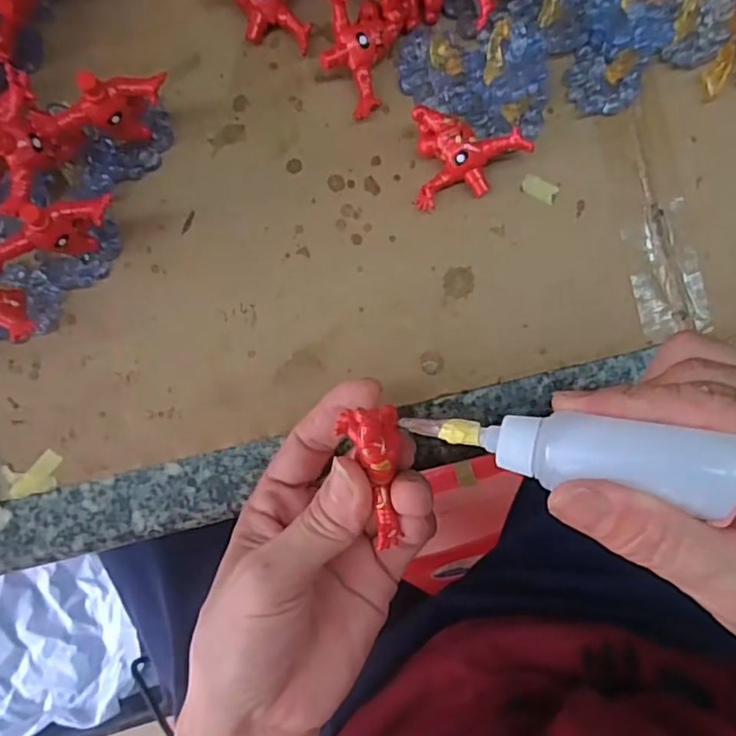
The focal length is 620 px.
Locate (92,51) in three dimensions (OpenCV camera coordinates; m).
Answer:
(-0.122, -0.140, 0.283)

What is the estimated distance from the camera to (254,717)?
20.8 cm

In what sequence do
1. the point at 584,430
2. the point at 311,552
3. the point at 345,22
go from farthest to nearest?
1. the point at 345,22
2. the point at 311,552
3. the point at 584,430

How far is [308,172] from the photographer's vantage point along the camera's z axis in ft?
0.896

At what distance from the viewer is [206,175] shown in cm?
27.6

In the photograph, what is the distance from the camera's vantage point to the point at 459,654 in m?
0.346

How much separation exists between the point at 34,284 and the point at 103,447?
0.250 ft

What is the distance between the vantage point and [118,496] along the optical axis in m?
0.275

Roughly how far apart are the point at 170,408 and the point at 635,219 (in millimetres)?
217

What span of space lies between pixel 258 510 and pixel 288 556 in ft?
0.132

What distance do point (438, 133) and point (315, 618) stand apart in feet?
0.650

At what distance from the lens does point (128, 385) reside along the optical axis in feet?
0.897

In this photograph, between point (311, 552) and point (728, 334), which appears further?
point (728, 334)

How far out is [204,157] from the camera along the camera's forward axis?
276mm

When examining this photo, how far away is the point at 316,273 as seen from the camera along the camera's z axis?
27.1 cm

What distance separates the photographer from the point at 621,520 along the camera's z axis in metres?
0.158

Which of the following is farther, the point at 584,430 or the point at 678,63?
the point at 678,63

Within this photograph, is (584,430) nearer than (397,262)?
Yes

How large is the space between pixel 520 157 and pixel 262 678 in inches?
9.00

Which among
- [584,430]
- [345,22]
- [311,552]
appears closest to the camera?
[584,430]

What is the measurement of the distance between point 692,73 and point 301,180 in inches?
6.78

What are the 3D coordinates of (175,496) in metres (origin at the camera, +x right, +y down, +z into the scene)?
(-0.086, 0.058, 0.274)

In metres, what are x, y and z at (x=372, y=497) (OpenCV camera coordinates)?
(0.002, 0.043, 0.203)
